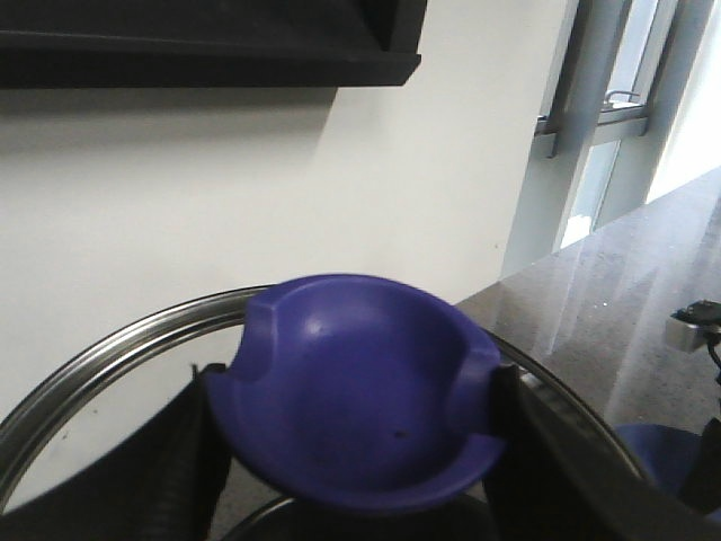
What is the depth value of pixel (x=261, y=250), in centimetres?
approx. 44.3 cm
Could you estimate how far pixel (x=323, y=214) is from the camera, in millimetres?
approx. 483 mm
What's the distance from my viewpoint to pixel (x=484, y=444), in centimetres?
approx. 10.3 cm
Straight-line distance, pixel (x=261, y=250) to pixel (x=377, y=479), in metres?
approx. 0.351 m
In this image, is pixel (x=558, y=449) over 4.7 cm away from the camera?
yes
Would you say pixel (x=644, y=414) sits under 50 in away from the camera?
yes
